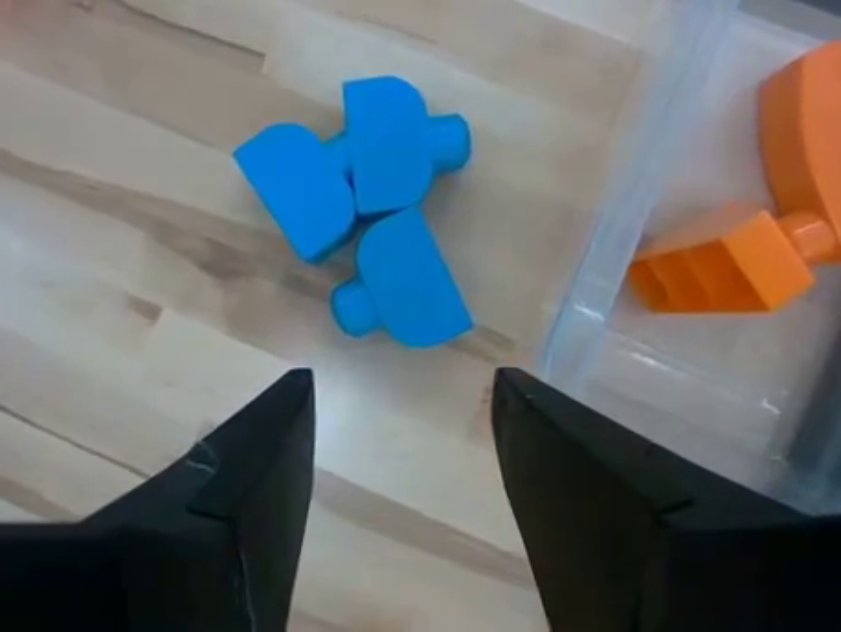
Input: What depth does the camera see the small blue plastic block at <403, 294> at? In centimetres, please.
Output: 27.9 centimetres
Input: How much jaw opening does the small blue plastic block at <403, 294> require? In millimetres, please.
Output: 56 millimetres
